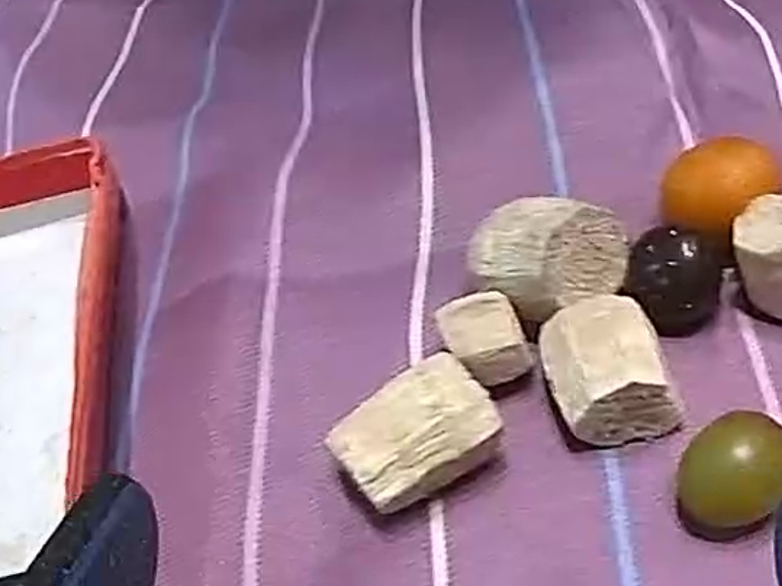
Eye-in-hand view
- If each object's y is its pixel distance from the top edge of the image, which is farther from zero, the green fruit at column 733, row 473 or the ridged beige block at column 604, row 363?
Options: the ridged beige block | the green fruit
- the green fruit
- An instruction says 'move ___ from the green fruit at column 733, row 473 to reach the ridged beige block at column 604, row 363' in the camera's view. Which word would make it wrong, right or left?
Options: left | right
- right
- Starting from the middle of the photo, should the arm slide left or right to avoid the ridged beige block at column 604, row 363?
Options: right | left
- left
